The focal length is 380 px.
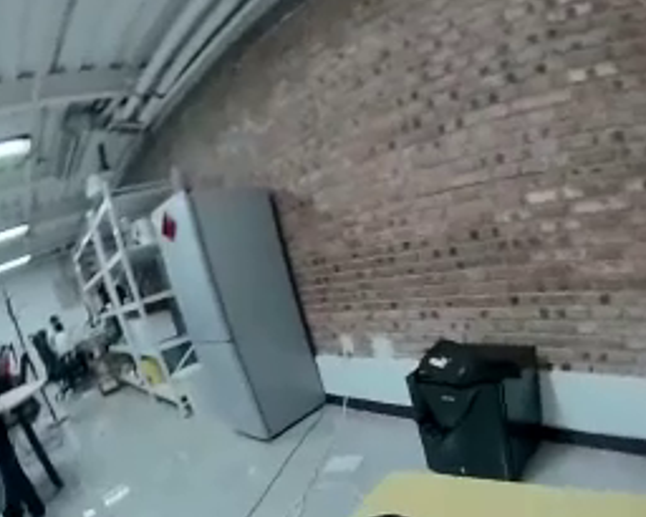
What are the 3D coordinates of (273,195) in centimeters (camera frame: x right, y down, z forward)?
(-32.2, -41.1, 265.6)

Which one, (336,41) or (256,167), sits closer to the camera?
(336,41)

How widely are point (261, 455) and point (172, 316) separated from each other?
1.899 metres

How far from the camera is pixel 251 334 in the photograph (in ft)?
7.800

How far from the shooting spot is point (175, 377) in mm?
3295

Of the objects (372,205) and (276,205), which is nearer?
(372,205)

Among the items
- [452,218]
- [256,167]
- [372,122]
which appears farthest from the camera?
[256,167]

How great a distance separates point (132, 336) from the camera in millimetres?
3891

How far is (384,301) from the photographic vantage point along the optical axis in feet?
6.800

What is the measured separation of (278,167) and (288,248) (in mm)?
514

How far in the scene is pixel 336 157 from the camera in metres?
2.154

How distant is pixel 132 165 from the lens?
4740mm

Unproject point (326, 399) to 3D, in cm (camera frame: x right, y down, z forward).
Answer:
(-0.5, 97.8, 260.9)

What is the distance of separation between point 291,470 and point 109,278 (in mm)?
3090

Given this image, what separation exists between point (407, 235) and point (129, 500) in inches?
88.61

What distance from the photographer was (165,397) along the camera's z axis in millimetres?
3618

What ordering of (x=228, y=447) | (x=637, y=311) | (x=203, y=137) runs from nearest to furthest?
(x=637, y=311) → (x=228, y=447) → (x=203, y=137)

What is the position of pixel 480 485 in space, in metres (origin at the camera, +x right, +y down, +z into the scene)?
(0.188, 0.284, 0.394)

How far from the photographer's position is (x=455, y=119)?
157.6 centimetres

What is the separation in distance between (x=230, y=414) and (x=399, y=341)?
1.315m

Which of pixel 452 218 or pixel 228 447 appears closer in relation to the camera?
pixel 452 218

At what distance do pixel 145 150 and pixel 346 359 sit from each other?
3.358 meters

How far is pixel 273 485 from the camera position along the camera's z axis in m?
1.789
